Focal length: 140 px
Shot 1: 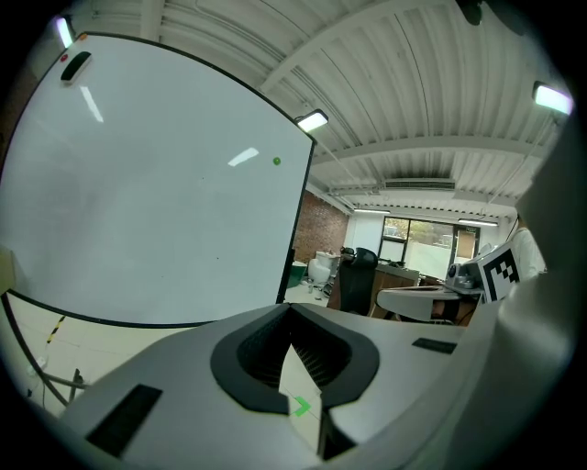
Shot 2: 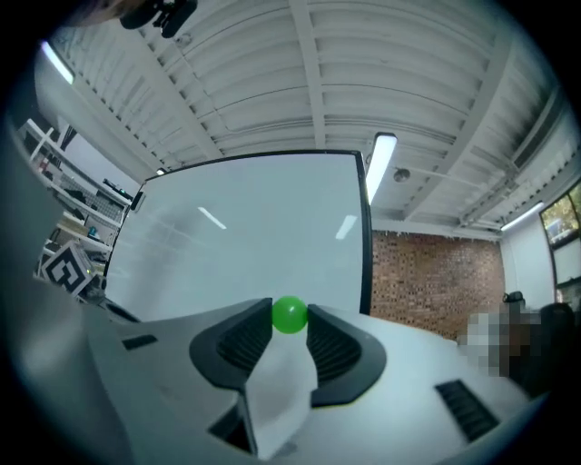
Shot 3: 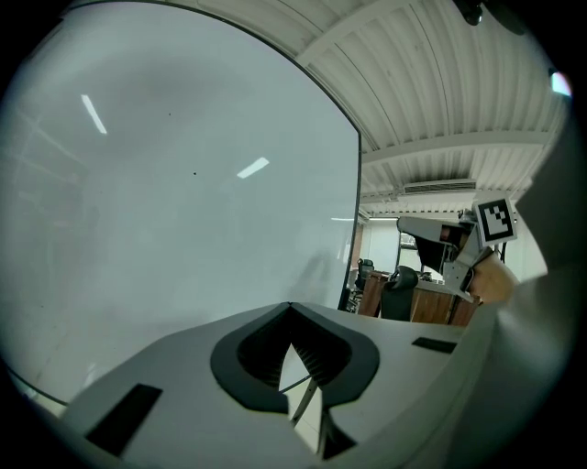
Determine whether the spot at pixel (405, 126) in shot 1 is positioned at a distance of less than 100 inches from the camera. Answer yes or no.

Yes

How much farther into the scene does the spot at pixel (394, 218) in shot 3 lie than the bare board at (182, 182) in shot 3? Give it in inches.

The gap is 154.8 inches.

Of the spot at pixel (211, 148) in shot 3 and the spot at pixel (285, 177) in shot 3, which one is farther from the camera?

The spot at pixel (285, 177) in shot 3 is further.

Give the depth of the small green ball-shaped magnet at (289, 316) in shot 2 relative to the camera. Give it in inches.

Around 3.9 inches.

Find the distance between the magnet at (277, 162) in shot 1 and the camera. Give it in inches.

Somewhere near 20.9 inches.

